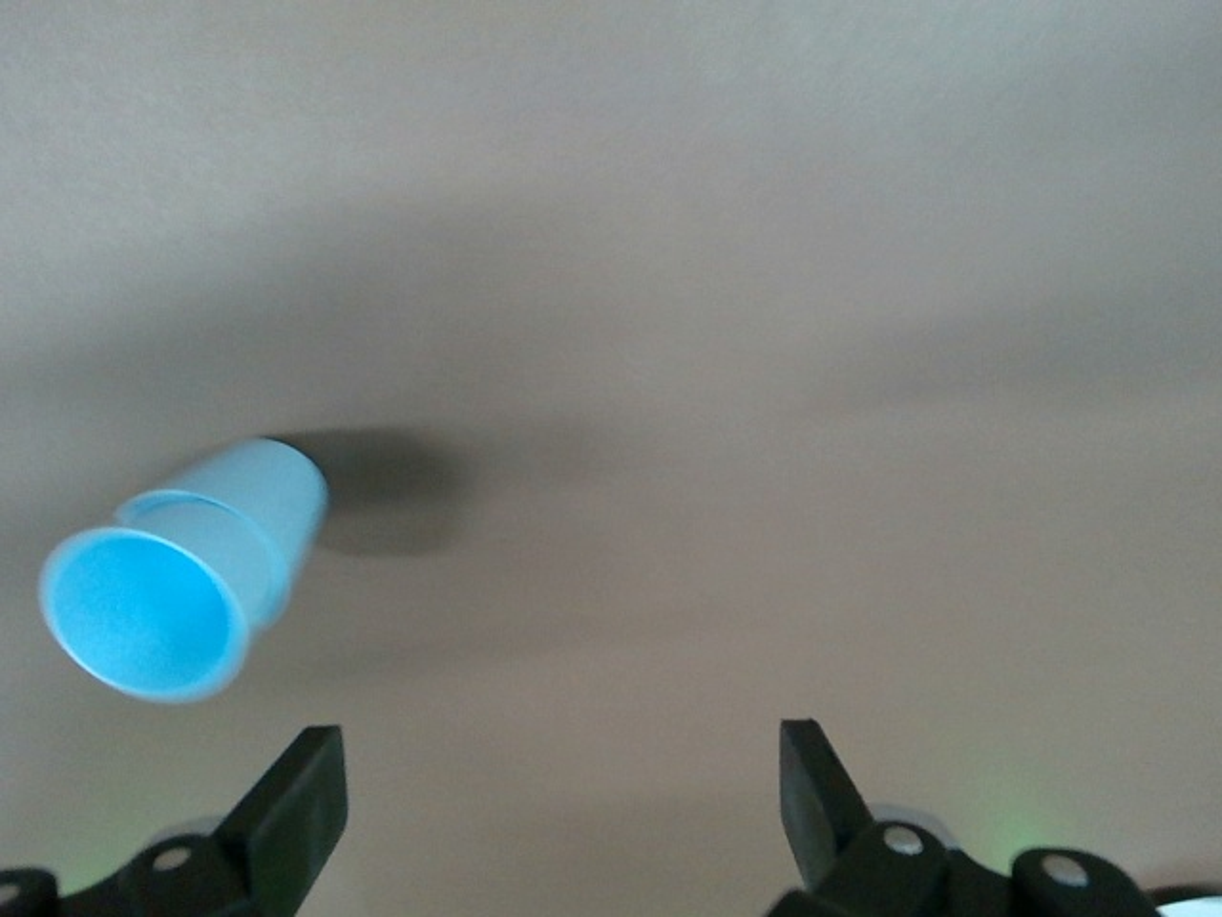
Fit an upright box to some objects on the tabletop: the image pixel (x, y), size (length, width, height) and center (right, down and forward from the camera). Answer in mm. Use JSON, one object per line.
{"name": "blue plastic cup", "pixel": [168, 600], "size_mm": [71, 70, 132], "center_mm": [-174, 33, 335]}

